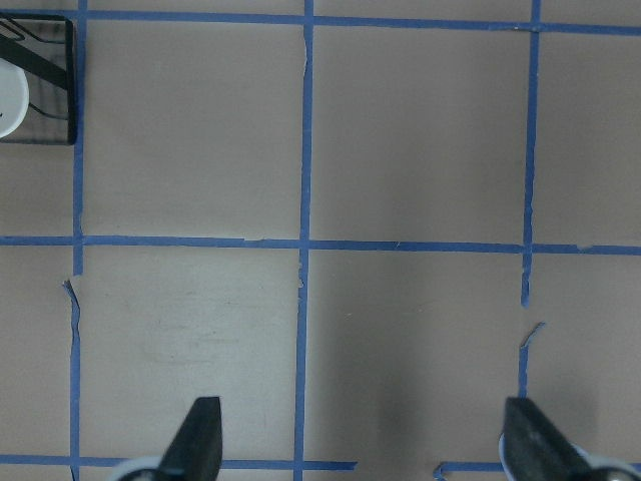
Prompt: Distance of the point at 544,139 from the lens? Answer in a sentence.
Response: The point at 544,139 sits about 49.9cm away.

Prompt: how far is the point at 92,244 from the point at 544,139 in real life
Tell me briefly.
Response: About 49.7cm apart.

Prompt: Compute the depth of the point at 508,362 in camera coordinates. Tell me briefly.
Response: 50.3cm, roughly.

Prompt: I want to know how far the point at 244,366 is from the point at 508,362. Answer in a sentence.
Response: My estimate is 28.5cm.

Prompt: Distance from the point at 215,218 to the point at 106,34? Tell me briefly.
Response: Just about 22.6cm.

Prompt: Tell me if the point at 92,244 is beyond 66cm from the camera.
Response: no

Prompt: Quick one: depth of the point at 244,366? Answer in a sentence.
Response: It's 49.9cm away.

